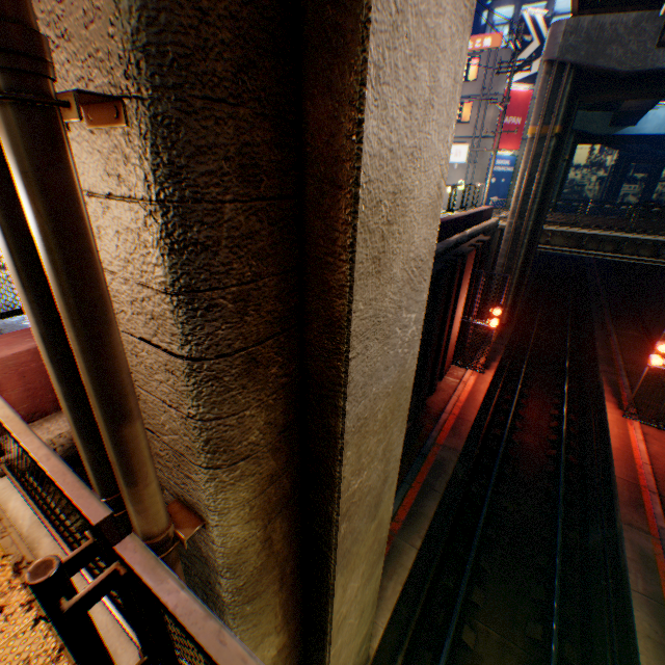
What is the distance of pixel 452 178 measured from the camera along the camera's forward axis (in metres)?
30.7

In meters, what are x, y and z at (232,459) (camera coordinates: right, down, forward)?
(-0.65, 0.82, 2.15)

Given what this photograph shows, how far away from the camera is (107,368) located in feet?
5.28

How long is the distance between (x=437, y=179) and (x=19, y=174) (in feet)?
8.39

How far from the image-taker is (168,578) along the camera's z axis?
1100 mm

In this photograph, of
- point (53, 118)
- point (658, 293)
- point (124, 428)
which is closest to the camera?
point (53, 118)

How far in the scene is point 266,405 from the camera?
7.22 feet

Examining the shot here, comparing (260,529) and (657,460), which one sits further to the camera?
(657,460)

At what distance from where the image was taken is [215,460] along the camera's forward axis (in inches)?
83.0

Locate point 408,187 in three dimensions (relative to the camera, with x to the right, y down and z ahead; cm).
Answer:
(52, -98, 224)

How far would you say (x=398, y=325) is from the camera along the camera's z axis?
111 inches

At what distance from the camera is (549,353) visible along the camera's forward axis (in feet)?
69.2

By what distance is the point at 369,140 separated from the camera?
169 centimetres

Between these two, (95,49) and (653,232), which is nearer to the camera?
(95,49)

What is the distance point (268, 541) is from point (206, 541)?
1.61 ft

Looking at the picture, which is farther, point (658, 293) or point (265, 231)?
point (658, 293)

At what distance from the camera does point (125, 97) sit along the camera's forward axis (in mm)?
1313

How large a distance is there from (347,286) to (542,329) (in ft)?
89.3

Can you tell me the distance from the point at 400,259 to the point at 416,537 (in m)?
8.88

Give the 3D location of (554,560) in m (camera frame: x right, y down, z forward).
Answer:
(6.29, 6.47, 9.43)

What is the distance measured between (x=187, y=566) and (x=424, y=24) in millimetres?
4492

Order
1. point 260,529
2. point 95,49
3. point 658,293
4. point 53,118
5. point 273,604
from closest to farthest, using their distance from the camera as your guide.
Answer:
1. point 53,118
2. point 95,49
3. point 260,529
4. point 273,604
5. point 658,293

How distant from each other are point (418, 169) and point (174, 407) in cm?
225
